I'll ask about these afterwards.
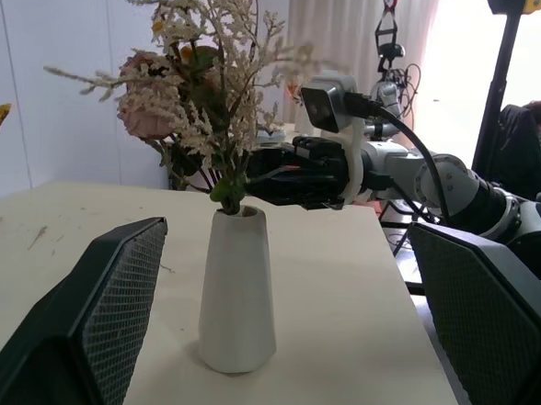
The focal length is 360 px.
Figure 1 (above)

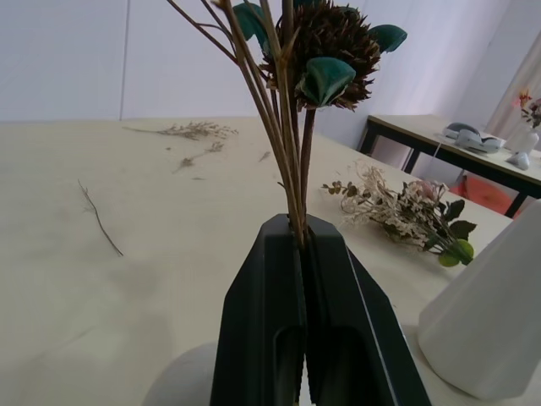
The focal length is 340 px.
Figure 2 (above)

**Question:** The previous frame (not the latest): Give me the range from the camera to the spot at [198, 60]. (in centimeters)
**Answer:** 23.7 cm

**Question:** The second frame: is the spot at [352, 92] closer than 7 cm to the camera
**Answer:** No

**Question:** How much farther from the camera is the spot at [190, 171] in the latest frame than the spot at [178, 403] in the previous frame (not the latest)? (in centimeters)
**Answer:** 18.4 cm

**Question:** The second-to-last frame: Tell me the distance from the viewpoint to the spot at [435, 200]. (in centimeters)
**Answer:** 34.4 cm

